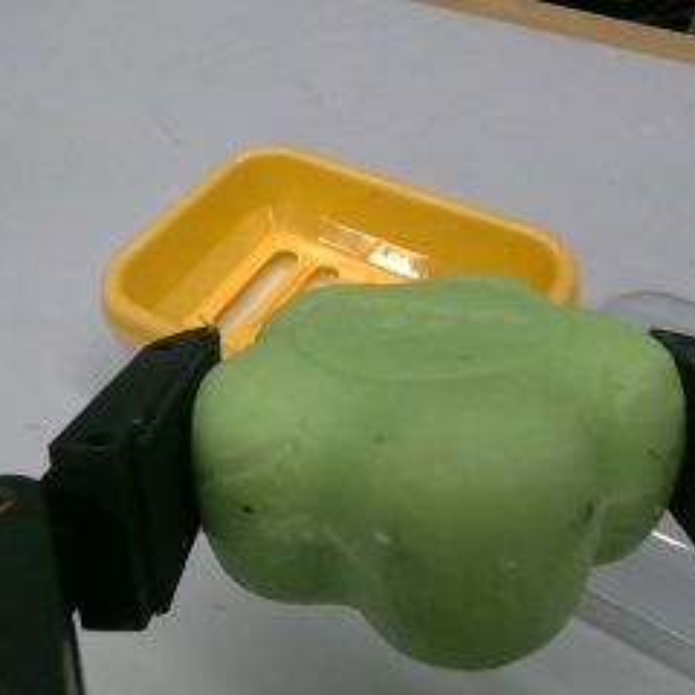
Determine the physical width of the green soap seen at [438, 427]. Answer in mm. In reality, the green soap seen at [438, 427] is 60 mm wide.
